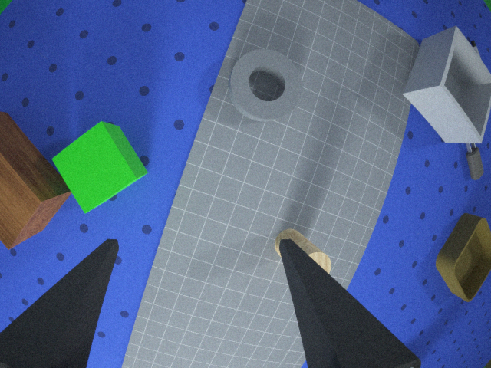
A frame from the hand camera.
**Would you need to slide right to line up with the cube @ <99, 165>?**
nope

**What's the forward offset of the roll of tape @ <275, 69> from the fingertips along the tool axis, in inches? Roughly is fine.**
6 in

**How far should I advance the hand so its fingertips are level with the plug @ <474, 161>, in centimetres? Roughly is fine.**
13 cm

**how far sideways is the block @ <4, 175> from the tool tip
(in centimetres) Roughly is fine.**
16 cm left

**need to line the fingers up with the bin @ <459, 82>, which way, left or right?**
right

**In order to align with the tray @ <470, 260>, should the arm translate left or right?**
right

